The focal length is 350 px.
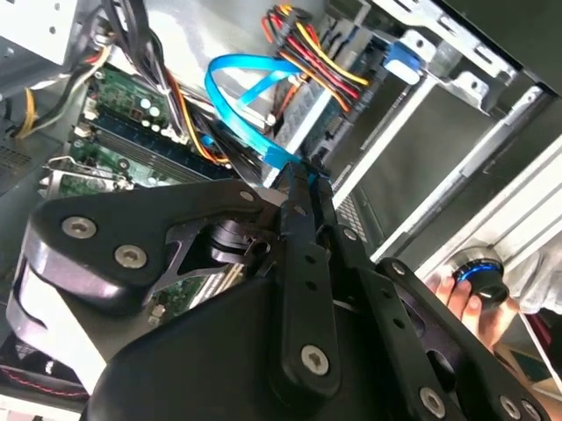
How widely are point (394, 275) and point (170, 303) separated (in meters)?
0.38

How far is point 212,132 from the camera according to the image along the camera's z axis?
27.0 centimetres

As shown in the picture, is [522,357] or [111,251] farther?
[522,357]

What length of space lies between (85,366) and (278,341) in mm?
36

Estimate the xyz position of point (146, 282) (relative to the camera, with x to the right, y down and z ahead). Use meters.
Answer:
(-0.026, 0.014, 0.067)

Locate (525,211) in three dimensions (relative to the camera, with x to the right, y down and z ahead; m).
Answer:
(0.290, 0.003, 0.407)

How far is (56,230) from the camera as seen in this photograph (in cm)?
6.6

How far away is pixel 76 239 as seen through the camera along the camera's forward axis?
0.07m

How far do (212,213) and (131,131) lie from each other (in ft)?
0.80

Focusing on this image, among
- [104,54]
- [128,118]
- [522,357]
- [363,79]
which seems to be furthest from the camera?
[522,357]

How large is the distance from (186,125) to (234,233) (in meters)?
0.18

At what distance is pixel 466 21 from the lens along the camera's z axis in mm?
139

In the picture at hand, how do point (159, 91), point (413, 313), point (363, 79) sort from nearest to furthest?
point (413, 313) < point (363, 79) < point (159, 91)

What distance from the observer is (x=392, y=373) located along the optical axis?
0.07m

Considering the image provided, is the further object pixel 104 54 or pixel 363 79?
pixel 104 54

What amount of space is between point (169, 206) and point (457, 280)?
0.43 meters

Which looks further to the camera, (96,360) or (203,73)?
(203,73)

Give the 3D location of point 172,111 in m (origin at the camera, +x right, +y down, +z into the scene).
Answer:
(-0.079, -0.072, 0.259)

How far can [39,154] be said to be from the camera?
307 mm

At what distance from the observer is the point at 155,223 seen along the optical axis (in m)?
0.08

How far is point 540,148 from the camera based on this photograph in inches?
6.66

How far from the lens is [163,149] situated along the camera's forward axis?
308 millimetres

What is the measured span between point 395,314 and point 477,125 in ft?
0.54
